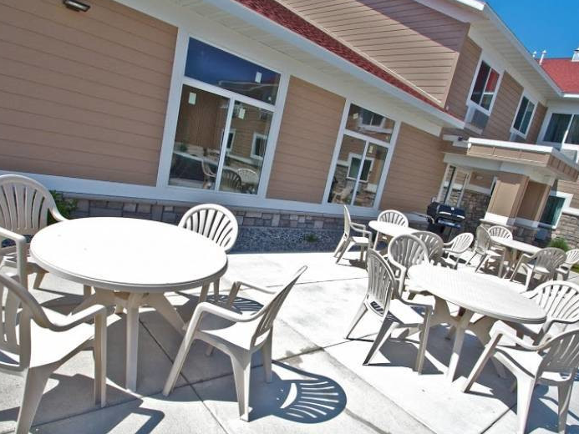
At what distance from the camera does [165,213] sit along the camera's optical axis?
15.2 feet

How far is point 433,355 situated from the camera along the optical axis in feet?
10.6

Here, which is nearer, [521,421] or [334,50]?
[521,421]

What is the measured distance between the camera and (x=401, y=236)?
409 centimetres

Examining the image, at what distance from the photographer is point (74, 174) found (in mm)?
3860

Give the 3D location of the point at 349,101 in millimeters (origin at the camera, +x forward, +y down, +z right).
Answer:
(6424, -2135, 1107)

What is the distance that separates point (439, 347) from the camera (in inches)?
135

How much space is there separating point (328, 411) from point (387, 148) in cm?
621

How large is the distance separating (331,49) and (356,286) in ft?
12.3

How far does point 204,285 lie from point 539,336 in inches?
114

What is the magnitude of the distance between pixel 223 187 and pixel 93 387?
3542mm

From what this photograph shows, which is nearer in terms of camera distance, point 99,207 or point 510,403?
point 510,403

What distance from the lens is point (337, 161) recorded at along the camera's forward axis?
669 cm

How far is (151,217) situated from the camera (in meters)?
4.51

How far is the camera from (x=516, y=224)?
11.0m

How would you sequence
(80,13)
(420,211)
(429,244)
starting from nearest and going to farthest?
(80,13) < (429,244) < (420,211)

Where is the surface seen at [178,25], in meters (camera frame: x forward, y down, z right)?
(4.13, -2.30, -1.33)

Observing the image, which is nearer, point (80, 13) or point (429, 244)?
point (80, 13)

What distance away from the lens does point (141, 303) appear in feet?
6.98

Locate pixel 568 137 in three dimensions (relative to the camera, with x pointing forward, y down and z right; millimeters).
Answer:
(12022, -2723, 9515)

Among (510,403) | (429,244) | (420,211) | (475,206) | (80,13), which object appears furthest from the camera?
(475,206)

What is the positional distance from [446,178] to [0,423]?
1095 centimetres

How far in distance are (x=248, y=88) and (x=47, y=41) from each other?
2447 millimetres
